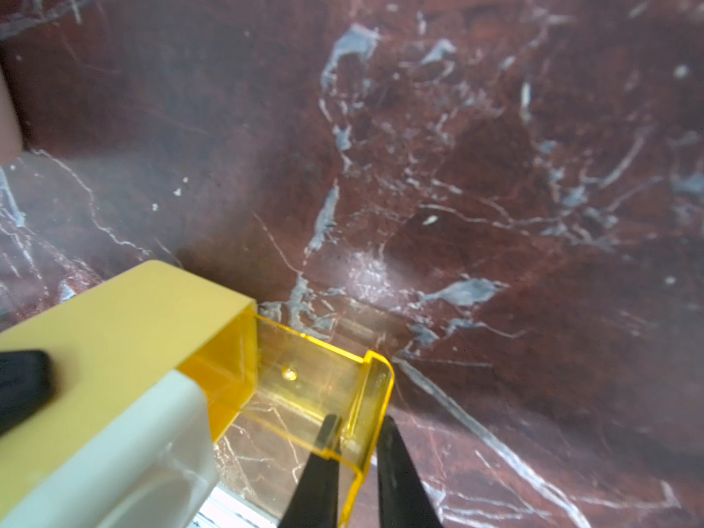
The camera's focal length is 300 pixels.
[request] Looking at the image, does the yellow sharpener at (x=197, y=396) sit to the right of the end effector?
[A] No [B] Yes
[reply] A
